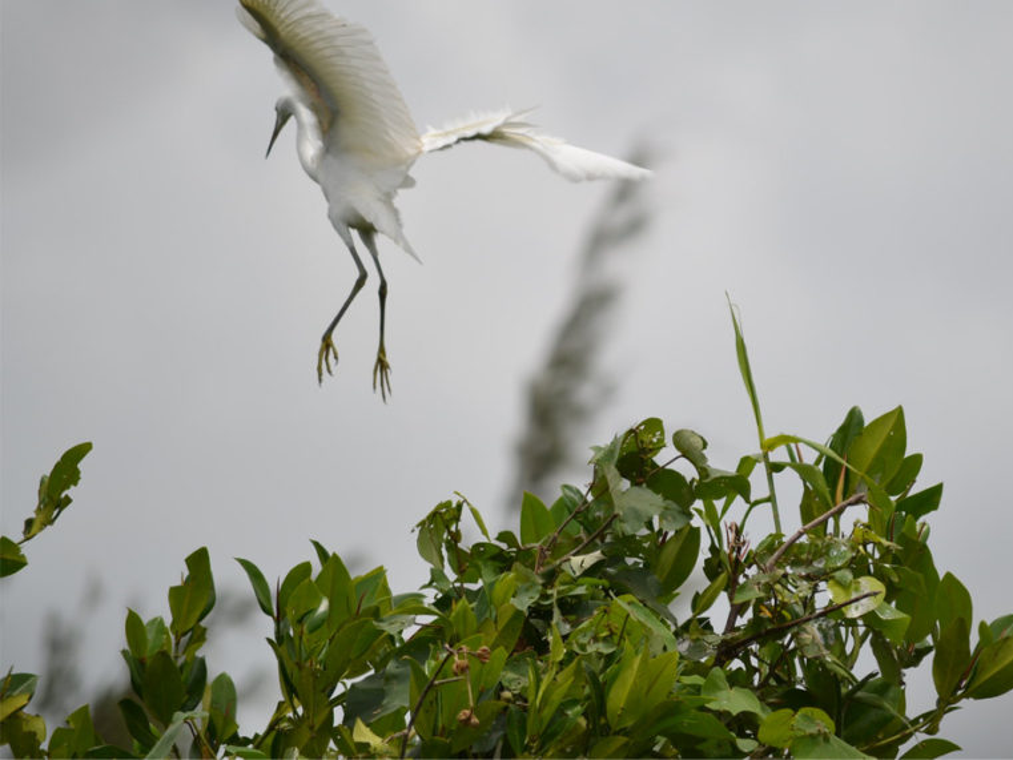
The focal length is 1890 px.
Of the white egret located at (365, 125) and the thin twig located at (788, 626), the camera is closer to the thin twig.
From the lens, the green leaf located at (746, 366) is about 2.0 meters away.
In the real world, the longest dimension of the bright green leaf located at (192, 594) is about 0.1 meters.
